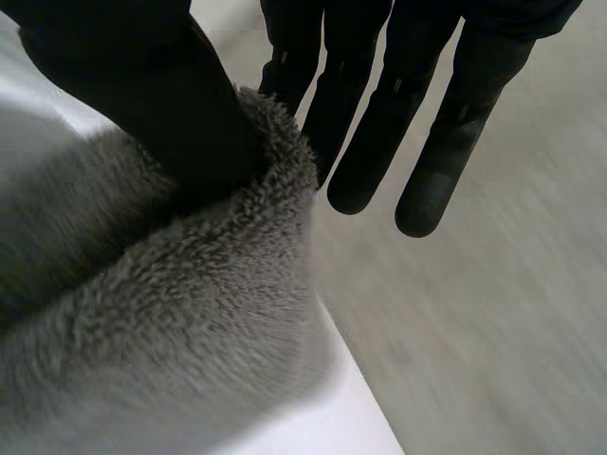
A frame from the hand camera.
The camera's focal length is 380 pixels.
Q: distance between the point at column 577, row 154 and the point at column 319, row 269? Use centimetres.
About 44.3 cm
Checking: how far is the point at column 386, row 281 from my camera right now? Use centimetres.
About 63.0 cm
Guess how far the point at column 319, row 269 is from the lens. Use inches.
About 26.8 in
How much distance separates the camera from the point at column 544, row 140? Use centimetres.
About 57.5 cm
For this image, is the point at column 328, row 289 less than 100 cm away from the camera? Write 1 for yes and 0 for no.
1
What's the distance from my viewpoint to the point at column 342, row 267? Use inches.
About 26.1 in
